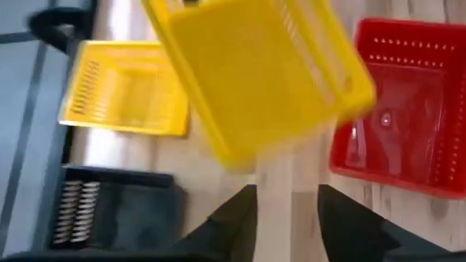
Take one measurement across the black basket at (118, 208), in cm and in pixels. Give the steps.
Actual size: about 14.6 cm
Edges: (54, 207), (182, 213)
Size in the image = sqrt((182 - 54)^2 + (213 - 207)^2) = 128 px
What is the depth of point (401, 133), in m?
0.294
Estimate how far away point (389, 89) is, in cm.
30.5
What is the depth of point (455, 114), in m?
0.263
